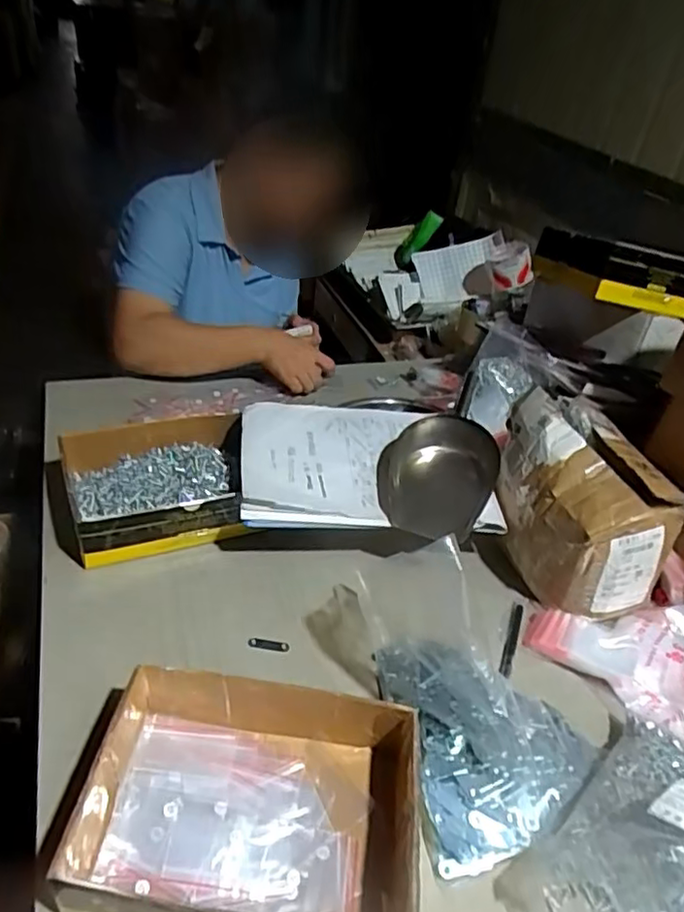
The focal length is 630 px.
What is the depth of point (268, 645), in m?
0.670
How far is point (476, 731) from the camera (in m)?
0.614
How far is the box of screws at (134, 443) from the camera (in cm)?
79.5
